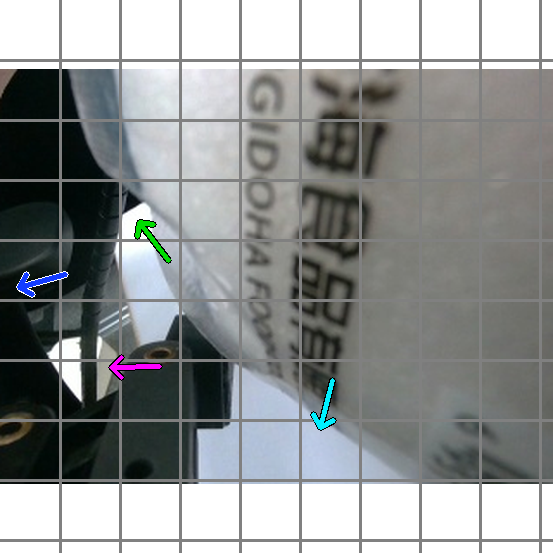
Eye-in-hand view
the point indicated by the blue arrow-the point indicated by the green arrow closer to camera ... the point indicated by the blue arrow
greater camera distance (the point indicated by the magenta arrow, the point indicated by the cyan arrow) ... the point indicated by the magenta arrow
